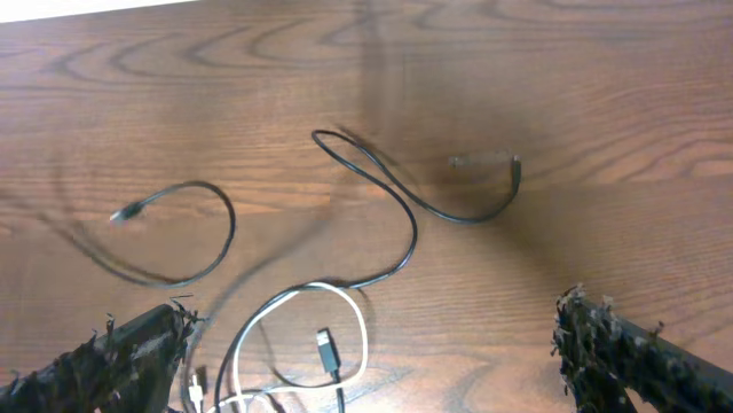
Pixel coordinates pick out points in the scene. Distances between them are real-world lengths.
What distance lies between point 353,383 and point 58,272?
1.214 feet

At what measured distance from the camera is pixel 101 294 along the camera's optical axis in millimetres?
423

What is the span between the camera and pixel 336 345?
1.263 feet

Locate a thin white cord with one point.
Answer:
[361, 333]

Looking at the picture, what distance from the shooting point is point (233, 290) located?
0.413 m

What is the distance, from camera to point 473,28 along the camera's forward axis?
0.503m

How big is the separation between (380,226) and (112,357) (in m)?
0.363

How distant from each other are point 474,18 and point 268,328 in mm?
477

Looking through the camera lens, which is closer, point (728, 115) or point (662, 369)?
point (662, 369)

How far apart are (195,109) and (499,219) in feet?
1.353

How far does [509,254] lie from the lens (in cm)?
40.1

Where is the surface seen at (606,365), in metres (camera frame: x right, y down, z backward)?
(0.051, 0.034, -0.078)

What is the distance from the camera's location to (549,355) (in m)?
0.366

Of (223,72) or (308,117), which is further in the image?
(223,72)

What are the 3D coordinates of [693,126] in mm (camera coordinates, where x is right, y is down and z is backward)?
(387, -91, -432)

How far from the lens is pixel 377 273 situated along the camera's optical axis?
1.333 feet

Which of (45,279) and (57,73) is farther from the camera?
(57,73)

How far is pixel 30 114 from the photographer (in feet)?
1.694
